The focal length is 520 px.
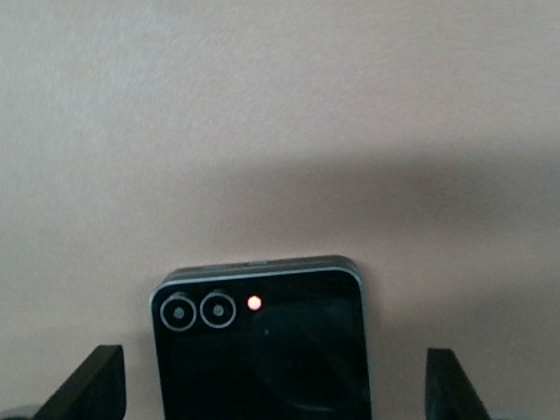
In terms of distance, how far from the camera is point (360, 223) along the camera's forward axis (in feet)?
0.600

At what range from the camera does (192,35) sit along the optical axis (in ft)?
0.579

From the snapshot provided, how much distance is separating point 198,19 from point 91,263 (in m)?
0.095

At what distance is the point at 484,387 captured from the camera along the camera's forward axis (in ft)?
0.620

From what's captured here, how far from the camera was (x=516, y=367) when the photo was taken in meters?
0.187

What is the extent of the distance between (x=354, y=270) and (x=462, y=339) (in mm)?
49

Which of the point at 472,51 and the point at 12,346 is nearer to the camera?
the point at 472,51

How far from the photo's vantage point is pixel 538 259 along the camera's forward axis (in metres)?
0.180

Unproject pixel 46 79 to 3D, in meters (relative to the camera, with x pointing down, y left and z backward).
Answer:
(-0.046, 0.082, -0.183)

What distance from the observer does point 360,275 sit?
18.6cm

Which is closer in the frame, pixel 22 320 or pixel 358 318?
pixel 358 318

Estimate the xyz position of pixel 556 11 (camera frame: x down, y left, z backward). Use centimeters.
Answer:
(-6.8, -9.5, -16.6)

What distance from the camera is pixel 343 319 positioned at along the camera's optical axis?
0.178m

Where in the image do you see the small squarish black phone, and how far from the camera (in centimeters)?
(260, 379), 18.3 centimeters

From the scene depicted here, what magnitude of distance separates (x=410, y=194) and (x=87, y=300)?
123 millimetres

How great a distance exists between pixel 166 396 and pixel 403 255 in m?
0.096

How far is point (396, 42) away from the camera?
0.172 meters
